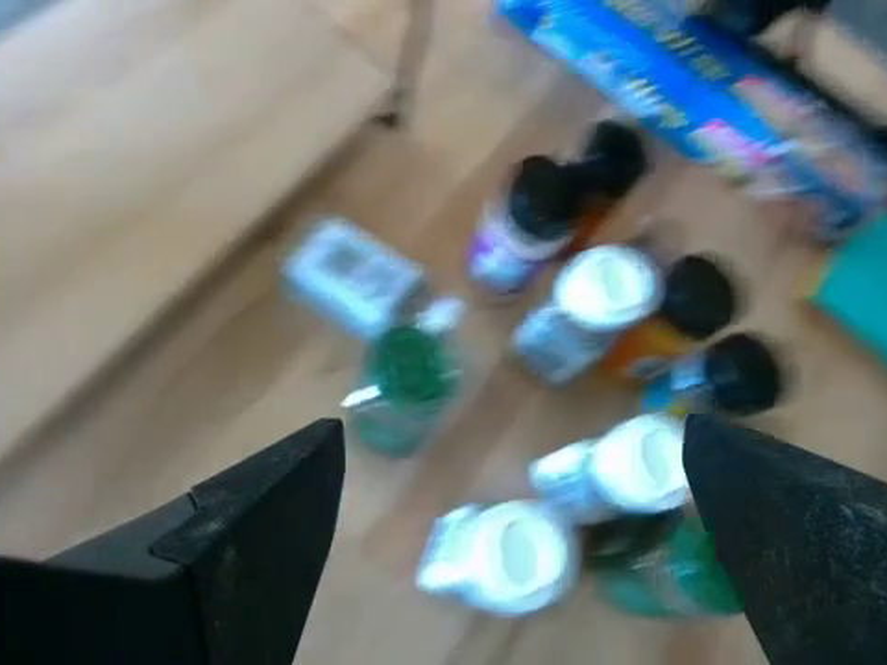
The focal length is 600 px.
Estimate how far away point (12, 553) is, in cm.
30.9
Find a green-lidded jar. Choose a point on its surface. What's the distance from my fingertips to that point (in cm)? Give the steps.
Where the fingertips would meet: at (508, 442), depth: about 11.0 cm
Green-lidded jar: at (405, 390), depth: about 27.1 cm
Ahead = object depth - fingertip depth = 27.1 - 11.0 = 16.1 cm
Right of the fingertips: about -3.1 cm
Down from the fingertips: about 0.5 cm
Total distance = sqrt(ahead^2 + right^2 + down^2) = sqrt(16.1^2 + (-3.1)^2 + 0.5^2) = 16.4 cm
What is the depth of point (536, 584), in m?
0.25
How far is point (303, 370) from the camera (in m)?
0.37
